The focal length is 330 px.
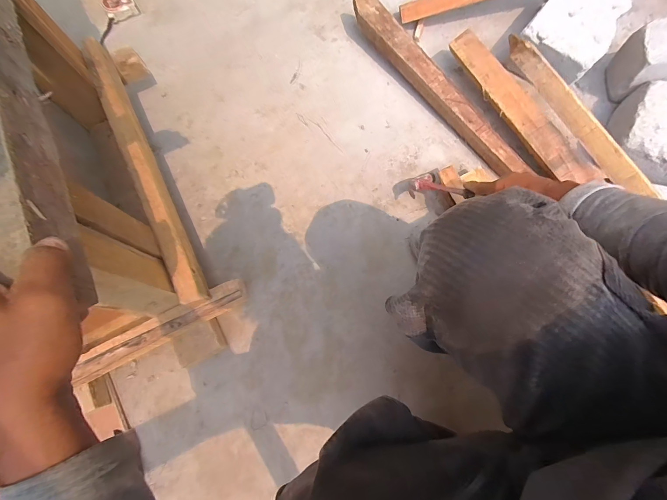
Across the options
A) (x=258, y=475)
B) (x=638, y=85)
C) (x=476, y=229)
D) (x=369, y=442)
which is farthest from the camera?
(x=638, y=85)

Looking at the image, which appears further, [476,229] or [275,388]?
[275,388]

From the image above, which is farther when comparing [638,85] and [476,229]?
[638,85]

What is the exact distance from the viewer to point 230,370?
0.620m

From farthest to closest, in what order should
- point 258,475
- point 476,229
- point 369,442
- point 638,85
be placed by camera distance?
point 638,85 > point 258,475 > point 369,442 > point 476,229

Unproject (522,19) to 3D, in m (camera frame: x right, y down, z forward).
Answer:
(0.468, -0.571, 0.814)

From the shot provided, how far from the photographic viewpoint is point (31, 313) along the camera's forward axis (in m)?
0.191

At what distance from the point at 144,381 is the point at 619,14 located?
1202 mm

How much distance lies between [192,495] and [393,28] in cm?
99.7

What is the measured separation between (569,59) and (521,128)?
0.179 metres

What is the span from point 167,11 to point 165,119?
0.343m

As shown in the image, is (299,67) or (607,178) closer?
(607,178)

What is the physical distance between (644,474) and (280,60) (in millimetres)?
903

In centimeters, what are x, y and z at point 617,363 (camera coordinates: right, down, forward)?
(18.4, 7.4, 21.3)

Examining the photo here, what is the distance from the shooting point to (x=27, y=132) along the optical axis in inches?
11.10

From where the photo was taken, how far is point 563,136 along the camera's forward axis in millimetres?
621

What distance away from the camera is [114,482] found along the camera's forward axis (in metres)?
0.204

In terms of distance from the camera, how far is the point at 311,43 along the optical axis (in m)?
0.810

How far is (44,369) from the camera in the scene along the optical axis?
186mm

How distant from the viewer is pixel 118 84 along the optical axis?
2.089 ft

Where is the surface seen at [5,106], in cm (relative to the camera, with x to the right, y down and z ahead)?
(-27.2, -11.9, 27.2)

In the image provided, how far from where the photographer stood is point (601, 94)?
73.1cm

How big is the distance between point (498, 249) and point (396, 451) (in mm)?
192
